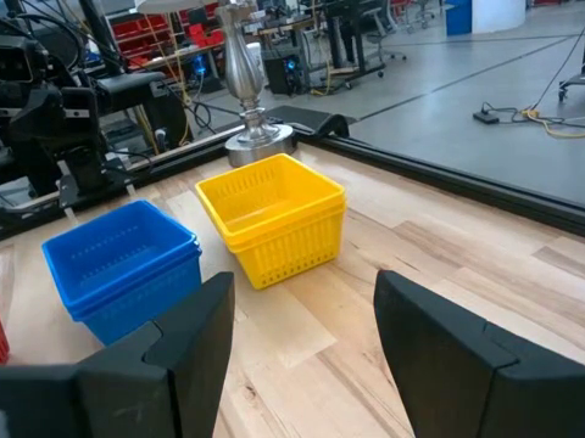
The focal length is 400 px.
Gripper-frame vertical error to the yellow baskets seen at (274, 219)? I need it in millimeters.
Shift 57 mm down.
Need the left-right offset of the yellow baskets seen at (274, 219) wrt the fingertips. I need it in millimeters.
Roughly 5 mm to the left.
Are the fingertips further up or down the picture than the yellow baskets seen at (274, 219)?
The fingertips are further down in the picture.
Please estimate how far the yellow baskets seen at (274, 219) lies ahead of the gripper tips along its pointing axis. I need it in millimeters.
About 207 mm along the axis.
